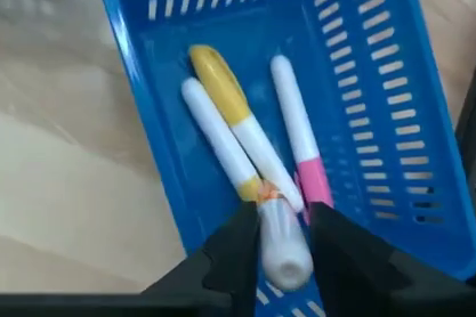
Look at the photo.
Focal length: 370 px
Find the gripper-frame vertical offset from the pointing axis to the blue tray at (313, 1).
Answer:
Go 6.1 centimeters up.
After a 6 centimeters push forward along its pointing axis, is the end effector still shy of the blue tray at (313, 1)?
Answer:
yep
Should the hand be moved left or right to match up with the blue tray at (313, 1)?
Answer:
Right, judging by the image.
